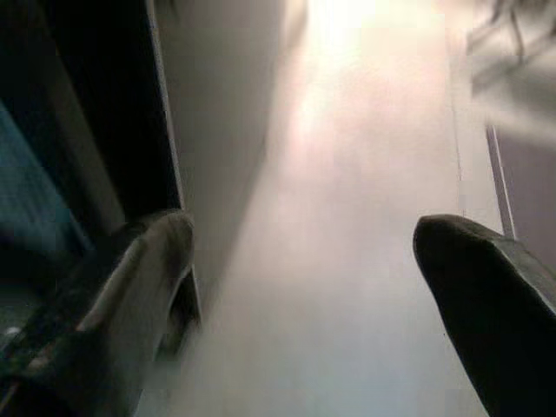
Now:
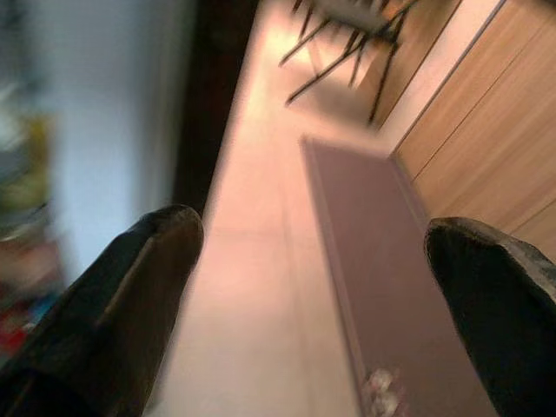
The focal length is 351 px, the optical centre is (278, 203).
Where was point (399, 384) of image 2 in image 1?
out of view
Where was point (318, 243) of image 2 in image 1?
hidden
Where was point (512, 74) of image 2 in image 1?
out of view
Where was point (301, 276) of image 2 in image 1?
hidden
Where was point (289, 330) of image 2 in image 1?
hidden
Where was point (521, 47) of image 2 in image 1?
out of view
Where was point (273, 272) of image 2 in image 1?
hidden
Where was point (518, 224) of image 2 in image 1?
out of view
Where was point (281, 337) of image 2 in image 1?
hidden
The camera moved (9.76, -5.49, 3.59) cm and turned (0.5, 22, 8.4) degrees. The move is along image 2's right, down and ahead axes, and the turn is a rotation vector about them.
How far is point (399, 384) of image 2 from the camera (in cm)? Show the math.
Same point in image 1: out of view, so can't triangulate
Depth by eye: about 86.5 cm
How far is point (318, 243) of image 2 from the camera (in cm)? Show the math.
Same point in image 1: hidden, so can't triangulate
Depth by eye: about 104.9 cm
